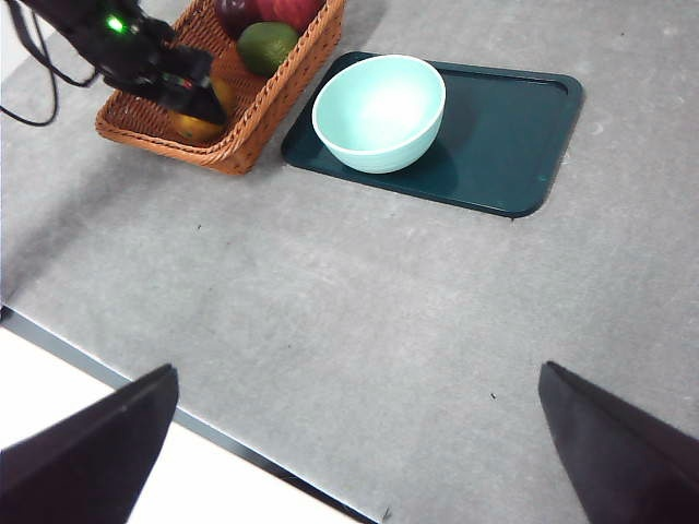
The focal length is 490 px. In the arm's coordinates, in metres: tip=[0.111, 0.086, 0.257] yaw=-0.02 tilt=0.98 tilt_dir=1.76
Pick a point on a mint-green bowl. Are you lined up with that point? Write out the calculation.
Mint-green bowl: pixel (379, 109)
Going straight down, the gripper lands at: (469, 505)
Gap right in the picture ≈ -0.042 m
Gap up in the picture ≈ 0.353 m
Picture right, in the arm's axes = (cos(yaw), sin(yaw)) = (cos(-0.02), sin(-0.02)) = (1.000, -0.020)
Picture up, in the arm's axes = (-sin(yaw), cos(yaw)) = (0.020, 1.000)
Move = gap right × picture right + gap up × picture up = -0.042 × (1.000, -0.020) + 0.353 × (0.020, 1.000) = (-0.035, 0.354) m
Target = tip + move = (0.111, 0.086) + (-0.035, 0.354) = (0.076, 0.440) m
Distance to move = √((-0.035)² + 0.354²) = 0.356 m
Lined up (within 0.02 m)? 0.356 ≥ 0.02, so no
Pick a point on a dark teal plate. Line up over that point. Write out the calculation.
Dark teal plate: pixel (494, 157)
Going straight down, the gripper lands at: (469, 505)
Gap right in the picture ≈ 0.057 m
Gap up in the picture ≈ 0.279 m
Picture right, in the arm's axes = (cos(yaw), sin(yaw)) = (cos(-0.02), sin(-0.02)) = (1.000, -0.020)
Picture up, in the arm's axes = (-sin(yaw), cos(yaw)) = (0.020, 1.000)
Move = gap right × picture right + gap up × picture up = 0.057 × (1.000, -0.020) + 0.279 × (0.020, 1.000) = (0.063, 0.278) m
Target = tip + move = (0.111, 0.086) + (0.063, 0.278) = (0.174, 0.364) m
Distance to move = √(0.063² + 0.278²) = 0.285 m
Lined up before moving (within 0.02 m)? 0.285 ≥ 0.02, so no
